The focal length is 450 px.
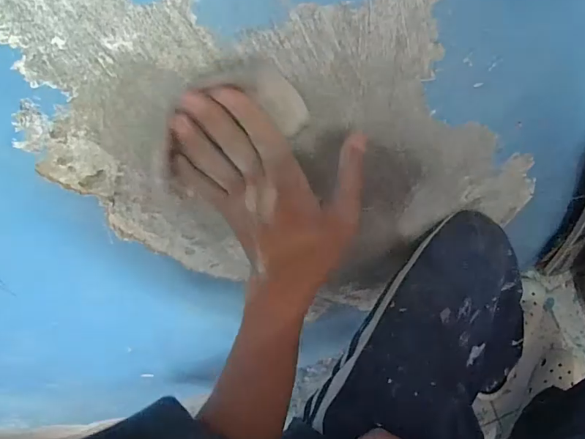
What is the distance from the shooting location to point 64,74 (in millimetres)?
209

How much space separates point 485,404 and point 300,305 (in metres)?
0.67

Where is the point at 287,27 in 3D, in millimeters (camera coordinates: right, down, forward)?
(-3, -106, 234)

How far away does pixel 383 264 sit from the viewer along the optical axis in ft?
1.88

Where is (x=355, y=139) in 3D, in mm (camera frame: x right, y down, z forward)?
(45, -57, 317)

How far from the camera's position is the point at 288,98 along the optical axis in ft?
0.89

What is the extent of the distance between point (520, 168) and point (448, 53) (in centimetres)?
24.6

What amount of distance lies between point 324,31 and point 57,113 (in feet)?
0.53

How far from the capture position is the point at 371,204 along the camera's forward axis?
1.408ft

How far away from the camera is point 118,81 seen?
227 millimetres

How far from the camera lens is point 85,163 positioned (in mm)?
269

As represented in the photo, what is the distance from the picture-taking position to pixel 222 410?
37.7cm

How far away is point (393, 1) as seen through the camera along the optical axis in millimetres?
235

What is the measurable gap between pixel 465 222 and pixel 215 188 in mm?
292

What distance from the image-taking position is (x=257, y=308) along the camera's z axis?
349 millimetres

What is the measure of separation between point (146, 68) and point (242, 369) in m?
0.25

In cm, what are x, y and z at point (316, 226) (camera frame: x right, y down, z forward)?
(1.7, 0.5, 31.6)
